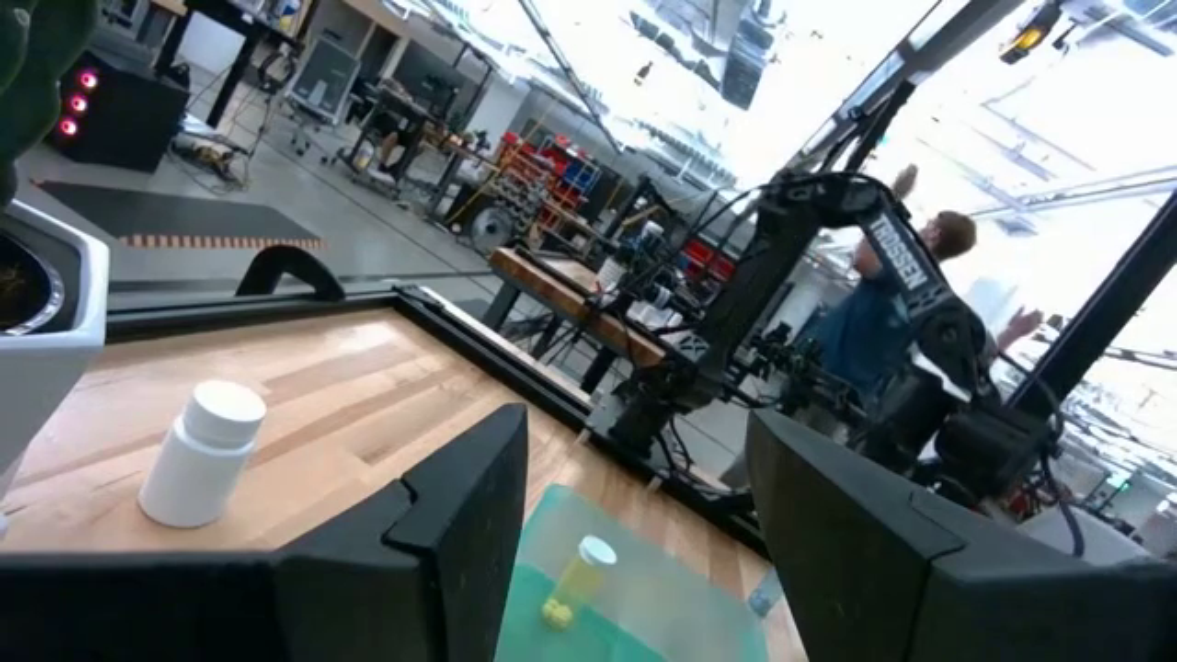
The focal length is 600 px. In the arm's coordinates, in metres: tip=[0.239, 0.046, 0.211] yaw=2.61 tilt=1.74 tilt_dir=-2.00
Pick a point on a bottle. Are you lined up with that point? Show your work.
Bottle: at (206, 451)
Where the gripper would land if it went straight down: below the image
Gap right in the image: about -0.143 m
Gap up in the image: about 0.185 m
Image right, in the arm's axes = (cos(yaw), sin(yaw)) = (cos(2.61), sin(2.61)) = (-0.862, 0.507)
Image up, in the arm's axes = (-sin(yaw), cos(yaw)) = (-0.507, -0.862)
Move = gap right * image right + gap up * image up = -0.143 * (-0.862, 0.507) + 0.185 * (-0.507, -0.862) = (0.029, -0.232) m
Target = tip + move = (0.239, 0.046) + (0.029, -0.232) = (0.268, -0.186) m
Distance to move = sqrt(0.029^2 + (-0.232)^2) = 0.234 m
Lined up (within 0.02 m)? 0.234 >= 0.02, so no
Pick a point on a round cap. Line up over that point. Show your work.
Round cap: at (227, 407)
Where the gripper would land if it went straight down: below the image
Gap right in the image: about -0.147 m
Gap up in the image: about 0.193 m
Image right, in the arm's axes = (cos(yaw), sin(yaw)) = (cos(2.61), sin(2.61)) = (-0.862, 0.507)
Image up, in the arm's axes = (-sin(yaw), cos(yaw)) = (-0.507, -0.862)
Move = gap right * image right + gap up * image up = -0.147 * (-0.862, 0.507) + 0.193 * (-0.507, -0.862) = (0.029, -0.241) m
Target = tip + move = (0.239, 0.046) + (0.029, -0.241) = (0.268, -0.195) m
Distance to move = sqrt(0.029^2 + (-0.241)^2) = 0.243 m
Lined up before moving (within 0.02 m)? 0.243 >= 0.02, so no
